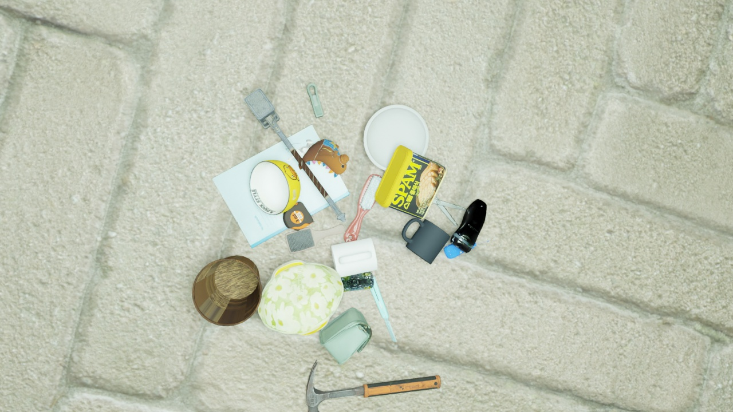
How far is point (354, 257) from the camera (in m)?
1.117
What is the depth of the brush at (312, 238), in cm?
118.9
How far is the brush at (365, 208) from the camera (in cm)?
119.3
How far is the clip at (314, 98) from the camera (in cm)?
116.8
